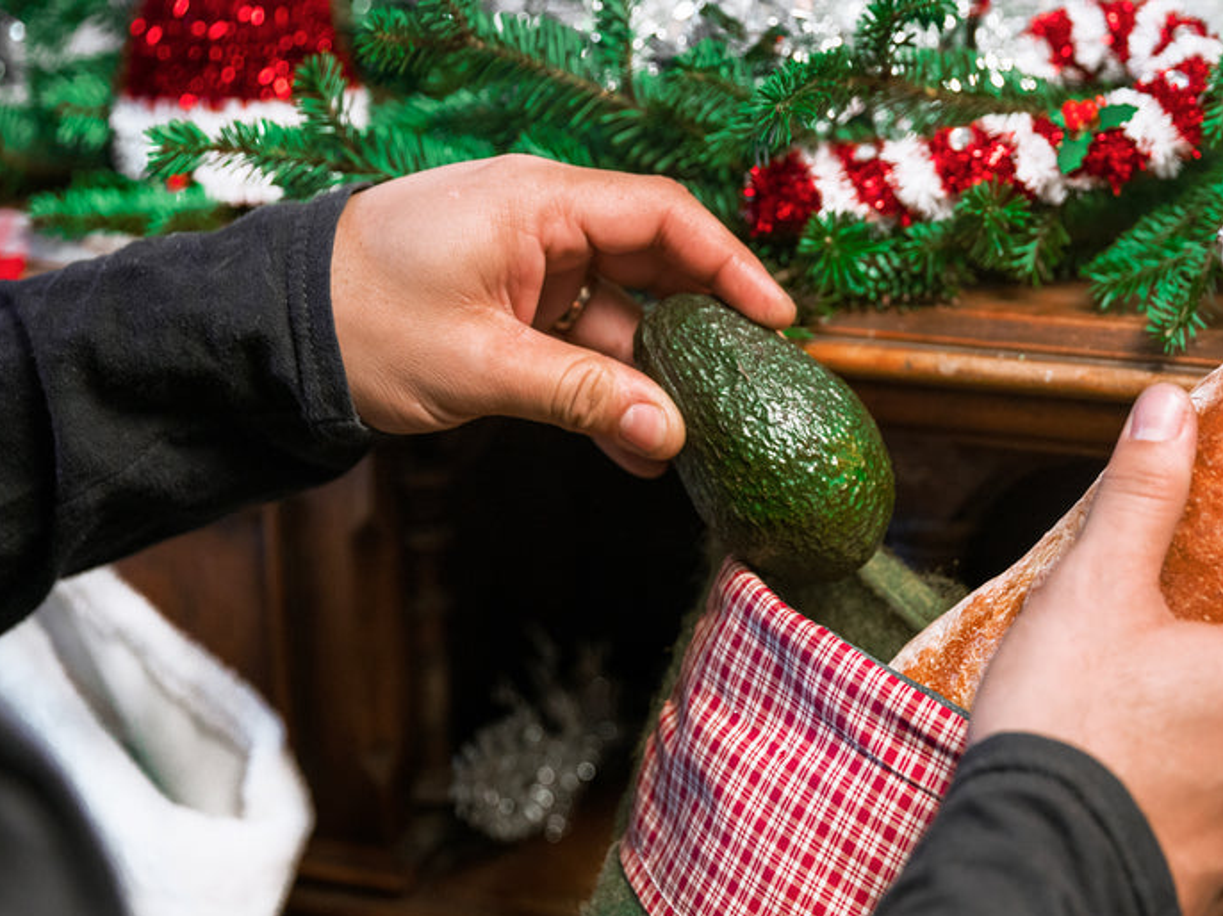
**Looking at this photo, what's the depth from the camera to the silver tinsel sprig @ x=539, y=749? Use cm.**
89.6

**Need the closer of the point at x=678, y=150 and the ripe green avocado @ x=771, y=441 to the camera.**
ripe green avocado @ x=771, y=441

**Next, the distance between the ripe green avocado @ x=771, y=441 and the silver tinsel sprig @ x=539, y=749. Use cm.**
40.0

